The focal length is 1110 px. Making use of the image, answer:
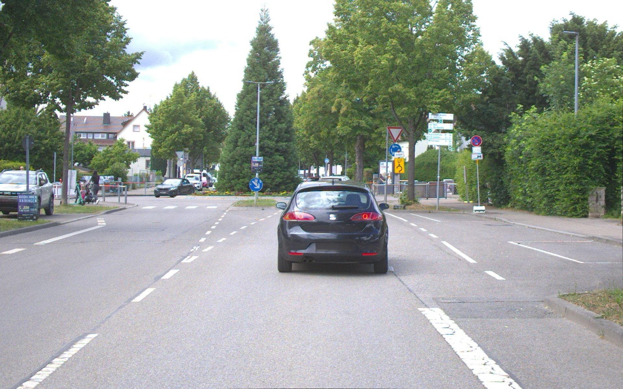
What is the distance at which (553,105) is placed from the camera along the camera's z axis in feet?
153

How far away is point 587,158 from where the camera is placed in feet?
117

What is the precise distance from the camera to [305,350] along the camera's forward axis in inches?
388

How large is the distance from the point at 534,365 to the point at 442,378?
96 centimetres

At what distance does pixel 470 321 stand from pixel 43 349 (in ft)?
15.0

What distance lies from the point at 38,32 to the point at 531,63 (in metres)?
23.1

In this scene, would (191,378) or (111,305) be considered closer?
(191,378)

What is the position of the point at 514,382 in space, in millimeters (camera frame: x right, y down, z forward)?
(1540, 1430, 8340)

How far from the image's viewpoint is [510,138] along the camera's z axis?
4574 centimetres

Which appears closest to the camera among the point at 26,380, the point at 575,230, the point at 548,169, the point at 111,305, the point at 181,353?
the point at 26,380

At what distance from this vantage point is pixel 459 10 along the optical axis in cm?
4769

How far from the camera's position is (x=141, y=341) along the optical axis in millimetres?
10292

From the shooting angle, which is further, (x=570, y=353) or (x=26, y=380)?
(x=570, y=353)

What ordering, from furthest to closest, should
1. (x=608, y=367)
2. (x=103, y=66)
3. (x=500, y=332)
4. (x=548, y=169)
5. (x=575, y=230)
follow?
(x=103, y=66), (x=548, y=169), (x=575, y=230), (x=500, y=332), (x=608, y=367)

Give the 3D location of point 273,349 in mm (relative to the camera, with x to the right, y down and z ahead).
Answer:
(-313, 1390, 9757)

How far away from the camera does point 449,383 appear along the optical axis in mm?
8350

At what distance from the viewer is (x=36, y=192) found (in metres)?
37.6

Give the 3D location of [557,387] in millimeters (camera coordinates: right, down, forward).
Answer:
(1808, 1423, 8087)

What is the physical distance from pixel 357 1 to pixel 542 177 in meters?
14.3

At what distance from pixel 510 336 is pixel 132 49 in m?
38.3

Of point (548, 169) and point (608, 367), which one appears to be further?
point (548, 169)

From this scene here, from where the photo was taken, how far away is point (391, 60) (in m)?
44.9

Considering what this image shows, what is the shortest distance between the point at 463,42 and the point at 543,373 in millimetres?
41101
